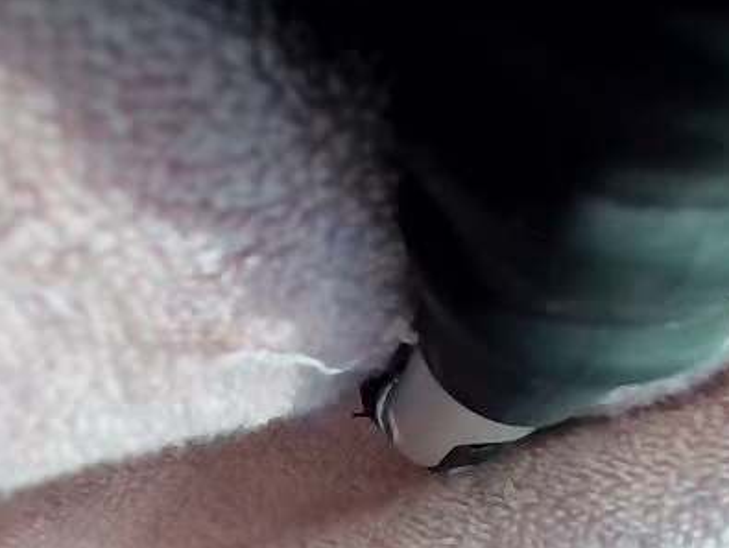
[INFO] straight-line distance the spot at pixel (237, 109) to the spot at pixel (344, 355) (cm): 3.5
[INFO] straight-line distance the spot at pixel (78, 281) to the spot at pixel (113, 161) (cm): 1.7
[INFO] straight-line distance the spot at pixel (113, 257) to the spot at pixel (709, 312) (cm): 7.3
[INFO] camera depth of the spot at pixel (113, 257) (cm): 7.2
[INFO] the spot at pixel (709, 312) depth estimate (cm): 6.4
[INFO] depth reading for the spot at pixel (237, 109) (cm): 6.8
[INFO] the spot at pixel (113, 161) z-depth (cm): 6.7
